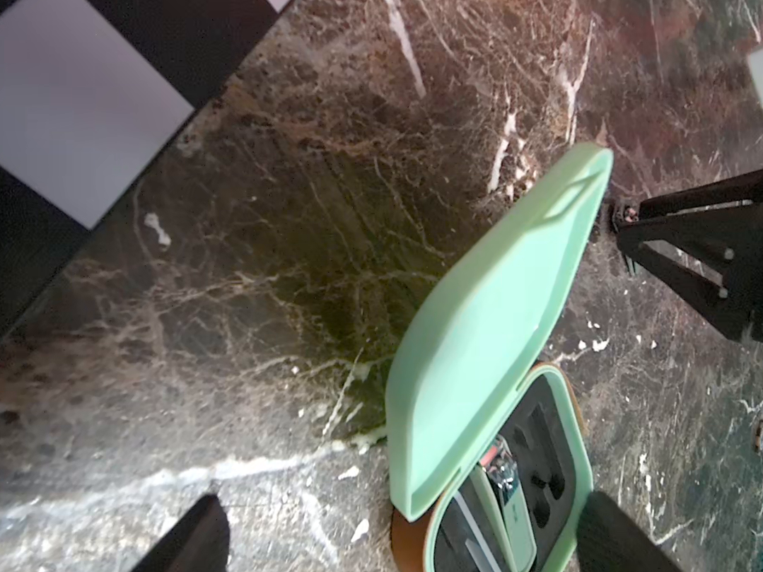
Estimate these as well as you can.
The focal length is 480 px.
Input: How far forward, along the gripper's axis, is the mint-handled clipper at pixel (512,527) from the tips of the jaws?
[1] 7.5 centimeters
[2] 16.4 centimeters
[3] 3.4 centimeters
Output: [1]
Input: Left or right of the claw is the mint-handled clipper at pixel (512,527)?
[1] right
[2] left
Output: [1]
